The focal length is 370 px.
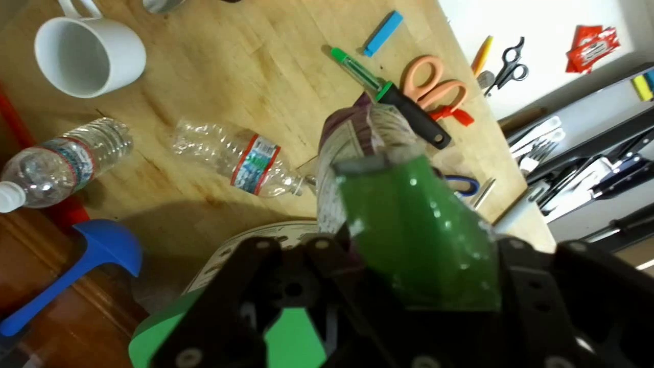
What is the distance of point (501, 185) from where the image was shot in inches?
21.46

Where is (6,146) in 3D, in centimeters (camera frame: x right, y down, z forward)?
(-46.7, -5.6, 54.2)

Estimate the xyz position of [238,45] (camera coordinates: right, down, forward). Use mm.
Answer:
(-118, -180, 481)

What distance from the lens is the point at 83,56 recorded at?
0.459 metres

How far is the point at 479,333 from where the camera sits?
0.088 metres

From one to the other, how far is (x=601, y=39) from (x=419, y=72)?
379 mm

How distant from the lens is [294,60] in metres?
0.486

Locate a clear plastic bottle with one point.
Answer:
(256,164)

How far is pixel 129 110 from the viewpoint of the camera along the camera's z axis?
1.702ft

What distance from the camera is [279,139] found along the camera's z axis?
530 mm

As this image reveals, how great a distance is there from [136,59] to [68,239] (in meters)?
0.239

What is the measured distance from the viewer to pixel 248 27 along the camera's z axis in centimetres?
47.2

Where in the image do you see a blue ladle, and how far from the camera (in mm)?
(104, 250), 401 mm

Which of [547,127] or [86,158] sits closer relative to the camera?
[86,158]

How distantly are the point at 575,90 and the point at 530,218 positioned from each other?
0.930 ft

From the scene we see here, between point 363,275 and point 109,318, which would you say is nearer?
point 363,275

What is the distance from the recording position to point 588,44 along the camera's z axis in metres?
0.632

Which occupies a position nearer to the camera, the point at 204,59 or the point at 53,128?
the point at 204,59

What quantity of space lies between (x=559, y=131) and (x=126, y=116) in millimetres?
730
